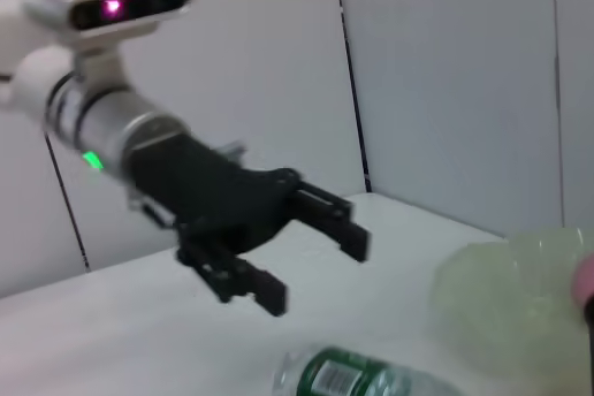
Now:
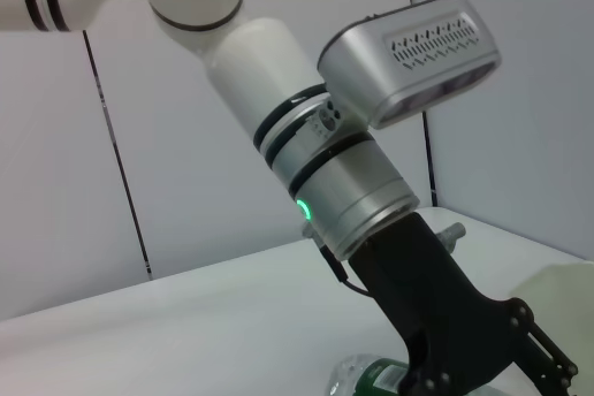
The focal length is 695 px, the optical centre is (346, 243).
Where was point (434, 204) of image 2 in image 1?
[368, 190]
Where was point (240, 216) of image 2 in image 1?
hidden
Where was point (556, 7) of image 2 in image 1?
[471, 1]
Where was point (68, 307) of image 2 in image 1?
[5, 302]
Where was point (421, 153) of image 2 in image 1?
[353, 141]
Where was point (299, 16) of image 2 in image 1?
[229, 9]
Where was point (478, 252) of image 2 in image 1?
[408, 234]
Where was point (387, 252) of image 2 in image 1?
moved
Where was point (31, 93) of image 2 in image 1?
out of view
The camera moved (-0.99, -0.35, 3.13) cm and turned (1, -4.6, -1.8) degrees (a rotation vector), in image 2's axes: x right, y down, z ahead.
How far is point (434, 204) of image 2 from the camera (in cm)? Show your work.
In image 1: (368, 190)
Lens distortion: small
Without the rotation = (368, 190) rotated by (-1, 4.6, 1.8) degrees = (426, 204)
Shift in x = 426 − 434 = -8 px, too small to triangulate
Depth by eye ≈ 100.2 cm
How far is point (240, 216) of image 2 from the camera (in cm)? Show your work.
In image 1: hidden, so can't triangulate
Depth by eye ≈ 93.0 cm
